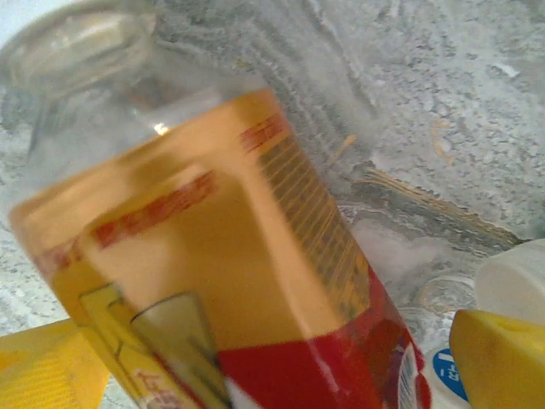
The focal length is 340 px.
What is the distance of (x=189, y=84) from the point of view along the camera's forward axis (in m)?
0.094

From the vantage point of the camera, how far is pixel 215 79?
9.6 centimetres

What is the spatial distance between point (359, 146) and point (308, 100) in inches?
0.86

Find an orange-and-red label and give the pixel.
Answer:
[213,256]

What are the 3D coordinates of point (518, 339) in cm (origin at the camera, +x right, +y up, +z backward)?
(5.1, -2.9, -7.0)

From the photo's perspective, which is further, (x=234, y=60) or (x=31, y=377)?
(x=234, y=60)

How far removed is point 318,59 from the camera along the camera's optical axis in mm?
97

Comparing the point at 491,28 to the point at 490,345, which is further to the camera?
the point at 491,28

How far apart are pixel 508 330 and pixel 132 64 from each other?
116 mm

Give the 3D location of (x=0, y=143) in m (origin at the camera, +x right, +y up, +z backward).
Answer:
(-0.080, 0.018, -0.096)

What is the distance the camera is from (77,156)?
94mm

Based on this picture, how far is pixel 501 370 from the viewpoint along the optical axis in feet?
0.239

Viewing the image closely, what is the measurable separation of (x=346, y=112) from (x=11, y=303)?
0.125m

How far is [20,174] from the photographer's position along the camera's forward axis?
0.098m

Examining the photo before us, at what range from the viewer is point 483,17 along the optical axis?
9.8 centimetres

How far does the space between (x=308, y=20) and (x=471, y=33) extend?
50mm

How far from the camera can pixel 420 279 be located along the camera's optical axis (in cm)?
12.2
